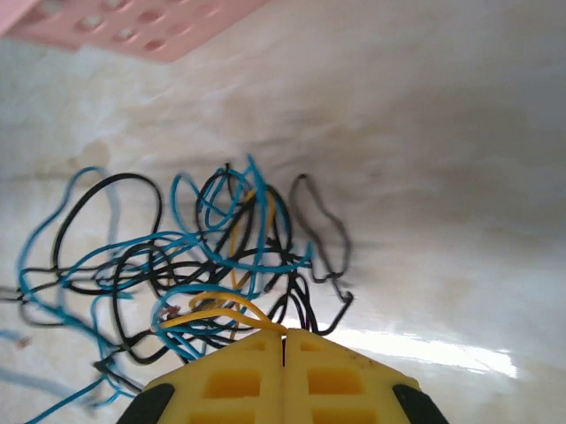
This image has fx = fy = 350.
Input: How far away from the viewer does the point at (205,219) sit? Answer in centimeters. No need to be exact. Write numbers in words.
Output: eighteen centimetres
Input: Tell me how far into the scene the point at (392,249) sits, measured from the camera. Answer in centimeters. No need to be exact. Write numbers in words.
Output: fourteen centimetres
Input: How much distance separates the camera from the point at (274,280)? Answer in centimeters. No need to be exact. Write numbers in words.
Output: sixteen centimetres
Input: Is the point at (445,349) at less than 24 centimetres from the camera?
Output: yes
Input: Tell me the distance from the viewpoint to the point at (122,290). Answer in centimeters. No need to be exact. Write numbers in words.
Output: twenty-one centimetres
